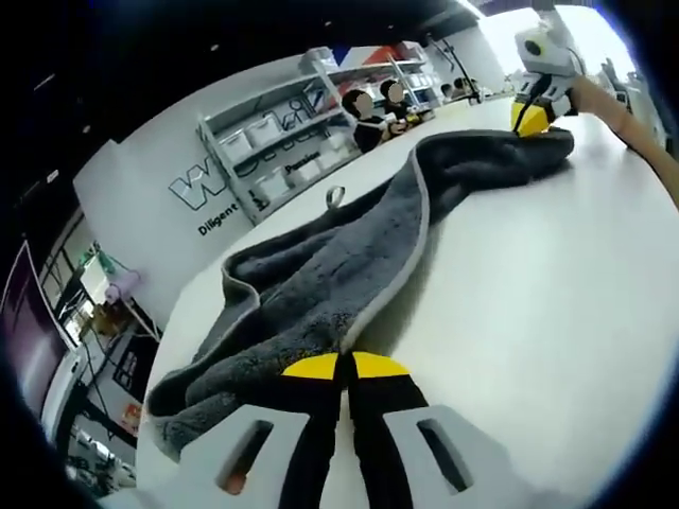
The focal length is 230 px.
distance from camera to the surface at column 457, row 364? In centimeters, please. 9.3 cm
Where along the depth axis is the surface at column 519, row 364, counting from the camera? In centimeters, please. 7.2 cm
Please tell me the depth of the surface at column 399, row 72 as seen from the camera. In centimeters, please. 253.3 cm
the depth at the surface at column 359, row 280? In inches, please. 6.7 in
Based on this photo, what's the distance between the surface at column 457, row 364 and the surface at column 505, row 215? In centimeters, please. 14.2 cm
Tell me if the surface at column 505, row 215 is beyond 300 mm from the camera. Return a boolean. False
